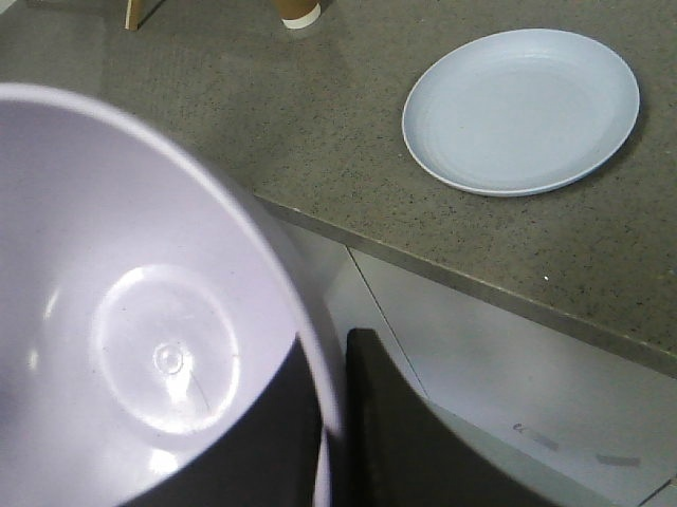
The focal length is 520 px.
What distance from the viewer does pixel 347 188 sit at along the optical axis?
58.1 centimetres

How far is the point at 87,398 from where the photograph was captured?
0.16 metres

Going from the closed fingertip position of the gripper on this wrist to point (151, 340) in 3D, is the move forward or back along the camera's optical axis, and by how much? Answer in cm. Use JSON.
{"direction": "forward", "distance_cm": 4.4}

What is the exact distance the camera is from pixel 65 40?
98.9cm

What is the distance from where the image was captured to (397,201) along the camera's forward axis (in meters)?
0.55

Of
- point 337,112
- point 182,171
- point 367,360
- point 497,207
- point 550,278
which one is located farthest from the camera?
point 337,112

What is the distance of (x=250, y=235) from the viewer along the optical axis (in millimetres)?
94

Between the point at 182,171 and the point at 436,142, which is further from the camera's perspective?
the point at 436,142

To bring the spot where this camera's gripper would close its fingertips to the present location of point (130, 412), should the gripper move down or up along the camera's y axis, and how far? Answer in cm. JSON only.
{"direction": "down", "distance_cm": 2.5}

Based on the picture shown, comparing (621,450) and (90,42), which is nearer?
(621,450)

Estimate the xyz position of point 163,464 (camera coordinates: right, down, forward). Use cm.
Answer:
(-5.4, 7.0, 16.0)

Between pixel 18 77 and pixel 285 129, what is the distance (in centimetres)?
61.8

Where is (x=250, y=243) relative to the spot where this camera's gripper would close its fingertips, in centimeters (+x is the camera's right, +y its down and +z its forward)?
(-2.3, -2.8, 1.4)

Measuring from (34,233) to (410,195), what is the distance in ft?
1.42

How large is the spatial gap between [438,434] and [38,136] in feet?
0.36

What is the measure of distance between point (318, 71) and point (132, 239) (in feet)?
1.97

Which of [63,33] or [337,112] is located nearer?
[337,112]

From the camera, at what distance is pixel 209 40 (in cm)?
83.5

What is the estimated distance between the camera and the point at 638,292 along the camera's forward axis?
0.43m

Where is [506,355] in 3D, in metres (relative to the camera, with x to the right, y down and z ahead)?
(0.198, 0.142, 0.626)

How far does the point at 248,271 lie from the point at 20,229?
2.58 inches

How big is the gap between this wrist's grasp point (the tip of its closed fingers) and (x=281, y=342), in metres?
0.03

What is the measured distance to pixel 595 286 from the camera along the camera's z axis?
1.444 feet

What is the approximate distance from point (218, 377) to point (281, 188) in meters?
0.46

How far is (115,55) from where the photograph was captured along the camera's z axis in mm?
901

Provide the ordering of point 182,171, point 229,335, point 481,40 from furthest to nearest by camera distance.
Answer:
point 481,40 > point 229,335 > point 182,171

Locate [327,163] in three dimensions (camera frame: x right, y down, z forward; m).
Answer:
(-0.015, -0.086, 0.611)
